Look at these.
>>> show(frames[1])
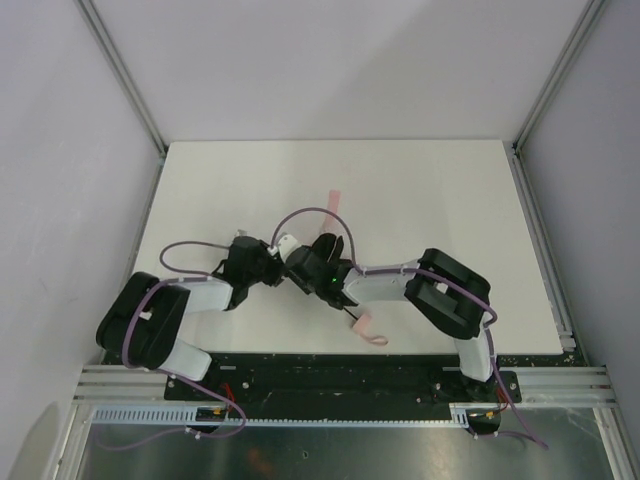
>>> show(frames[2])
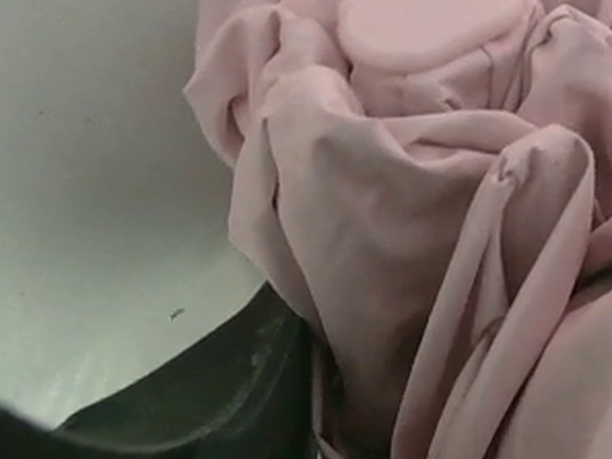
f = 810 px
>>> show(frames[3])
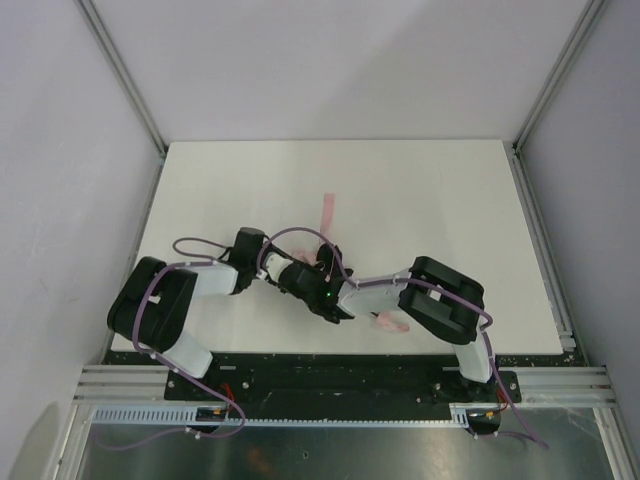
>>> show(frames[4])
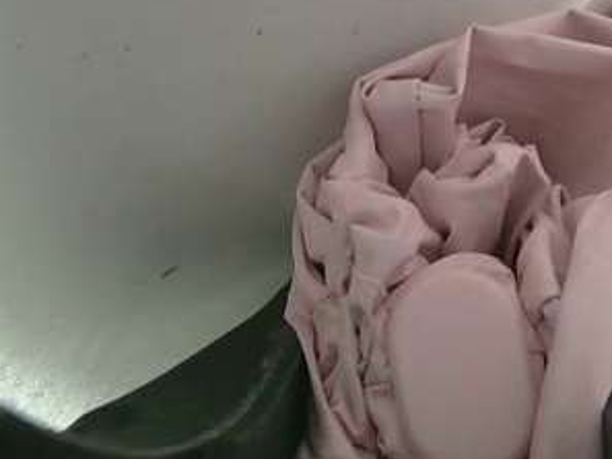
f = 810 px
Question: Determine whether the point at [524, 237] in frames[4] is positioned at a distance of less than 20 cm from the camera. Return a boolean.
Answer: true

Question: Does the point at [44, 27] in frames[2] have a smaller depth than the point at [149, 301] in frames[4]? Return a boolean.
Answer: true

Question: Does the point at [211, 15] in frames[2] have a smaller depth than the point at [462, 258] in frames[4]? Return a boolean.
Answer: false

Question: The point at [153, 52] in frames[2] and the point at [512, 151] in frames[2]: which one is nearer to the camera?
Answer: the point at [512, 151] in frames[2]

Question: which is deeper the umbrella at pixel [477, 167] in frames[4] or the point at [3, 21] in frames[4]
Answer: the umbrella at pixel [477, 167] in frames[4]

